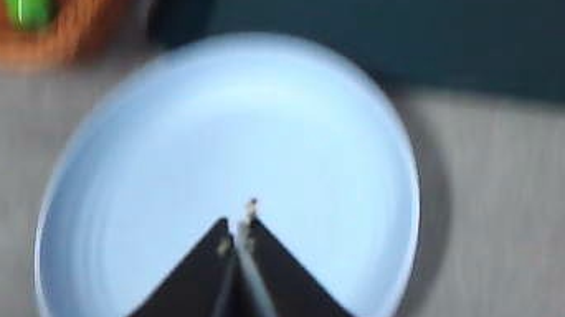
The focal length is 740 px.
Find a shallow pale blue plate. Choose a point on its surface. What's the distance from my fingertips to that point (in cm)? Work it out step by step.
Where the fingertips would meet: pixel (243, 272), depth: about 12.3 cm
Shallow pale blue plate: pixel (233, 119), depth: about 41.3 cm
Ahead = object depth - fingertip depth = 41.3 - 12.3 = 29.0 cm
Right of the fingertips: about -0.3 cm
Down from the fingertips: about -1.5 cm
Distance = sqrt(ahead^2 + right^2 + down^2) = sqrt(29.0^2 + (-0.3)^2 + (-1.5)^2) = 29.0 cm
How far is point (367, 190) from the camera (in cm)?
36.2
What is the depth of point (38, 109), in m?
0.470
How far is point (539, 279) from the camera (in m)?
0.318
